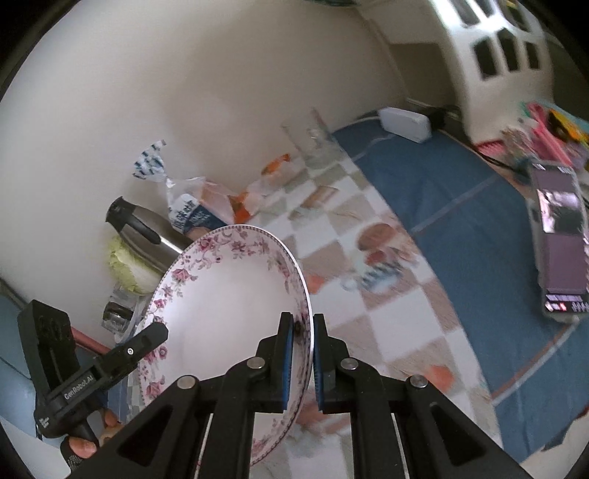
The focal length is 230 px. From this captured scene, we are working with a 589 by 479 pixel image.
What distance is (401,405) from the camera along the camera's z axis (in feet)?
0.200

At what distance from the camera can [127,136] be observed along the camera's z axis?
0.401m

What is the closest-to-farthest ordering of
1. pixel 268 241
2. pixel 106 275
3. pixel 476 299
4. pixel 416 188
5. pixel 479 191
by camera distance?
pixel 268 241
pixel 476 299
pixel 479 191
pixel 416 188
pixel 106 275

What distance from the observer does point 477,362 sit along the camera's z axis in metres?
0.144

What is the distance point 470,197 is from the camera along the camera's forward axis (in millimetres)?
227

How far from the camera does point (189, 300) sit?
0.191 m

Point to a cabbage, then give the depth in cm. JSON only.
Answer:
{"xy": [129, 265], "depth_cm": 51.8}

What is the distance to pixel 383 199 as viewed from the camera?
31.0cm

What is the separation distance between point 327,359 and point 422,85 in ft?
2.157

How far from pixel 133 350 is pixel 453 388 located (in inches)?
10.96

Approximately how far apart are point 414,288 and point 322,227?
17.7cm

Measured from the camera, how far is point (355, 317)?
0.245 metres

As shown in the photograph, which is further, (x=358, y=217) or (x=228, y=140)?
(x=228, y=140)

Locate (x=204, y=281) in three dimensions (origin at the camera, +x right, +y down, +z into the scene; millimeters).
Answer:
(-84, 20, 190)

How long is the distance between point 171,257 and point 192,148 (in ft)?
0.955

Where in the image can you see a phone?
(560, 240)

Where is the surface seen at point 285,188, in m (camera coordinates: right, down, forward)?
(-0.028, -0.156, 0.482)

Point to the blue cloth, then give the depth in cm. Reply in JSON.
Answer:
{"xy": [460, 206], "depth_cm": 23.1}

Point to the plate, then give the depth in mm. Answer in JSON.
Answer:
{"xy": [228, 295], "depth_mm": 176}

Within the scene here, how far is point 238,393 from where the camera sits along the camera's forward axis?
6.1 cm

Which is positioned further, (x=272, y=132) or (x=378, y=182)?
(x=272, y=132)
